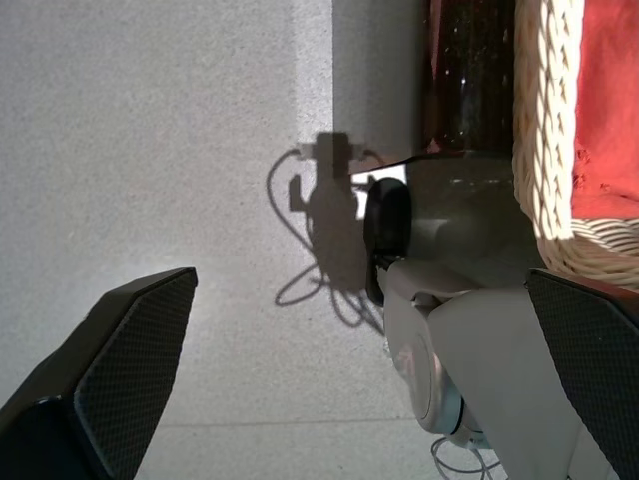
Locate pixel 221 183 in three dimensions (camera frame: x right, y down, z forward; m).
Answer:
(-0.145, -0.095, 0.606)

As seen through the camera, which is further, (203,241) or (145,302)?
(203,241)

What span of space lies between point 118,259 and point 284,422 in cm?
38.2

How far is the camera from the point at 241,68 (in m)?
0.581

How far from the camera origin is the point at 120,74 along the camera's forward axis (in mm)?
605

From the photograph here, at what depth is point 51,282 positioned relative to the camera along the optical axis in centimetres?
65.7

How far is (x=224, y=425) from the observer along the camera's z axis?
0.662m

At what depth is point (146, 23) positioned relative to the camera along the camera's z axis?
592 mm

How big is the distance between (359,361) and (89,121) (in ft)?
1.886

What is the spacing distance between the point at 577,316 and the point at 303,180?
1.715ft

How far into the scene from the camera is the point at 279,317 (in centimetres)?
62.4

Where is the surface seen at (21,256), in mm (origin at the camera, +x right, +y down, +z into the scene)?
(-496, 19, 658)

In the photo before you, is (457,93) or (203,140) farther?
(203,140)

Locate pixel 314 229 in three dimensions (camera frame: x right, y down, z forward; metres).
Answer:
(-0.002, -0.024, 0.600)

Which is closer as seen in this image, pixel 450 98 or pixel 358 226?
pixel 450 98

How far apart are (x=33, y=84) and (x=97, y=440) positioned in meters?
0.755

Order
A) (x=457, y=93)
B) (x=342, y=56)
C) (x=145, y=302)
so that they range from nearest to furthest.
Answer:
(x=145, y=302) < (x=457, y=93) < (x=342, y=56)

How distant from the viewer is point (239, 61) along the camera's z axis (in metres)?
0.581

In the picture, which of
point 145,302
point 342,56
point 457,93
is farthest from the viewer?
point 342,56

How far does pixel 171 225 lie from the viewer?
62.3 centimetres

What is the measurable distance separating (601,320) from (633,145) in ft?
0.615

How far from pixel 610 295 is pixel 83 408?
101mm

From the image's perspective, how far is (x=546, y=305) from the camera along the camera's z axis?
10.1cm
